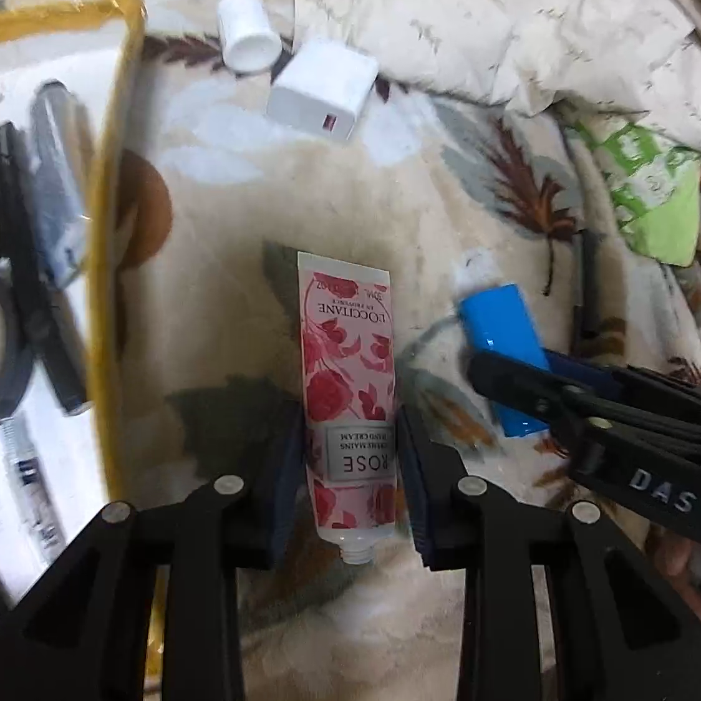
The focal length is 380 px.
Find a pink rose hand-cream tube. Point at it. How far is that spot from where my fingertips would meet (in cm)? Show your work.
Where the fingertips would meet: pixel (349, 412), depth ≈ 13.1 cm
Pink rose hand-cream tube: pixel (345, 302), depth ≈ 13.2 cm
Forward = object depth - fingertip depth = 13.2 - 13.1 = 0.1 cm
Right of the fingertips ≈ -0.1 cm
Down from the fingertips ≈ -3.8 cm
Total distance = √(forward² + right² + down²) = √(0.1² + (-0.1)² + (-3.8)²) = 3.8 cm
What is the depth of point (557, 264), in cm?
21.7
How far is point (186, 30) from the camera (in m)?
0.178
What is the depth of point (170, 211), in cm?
14.6
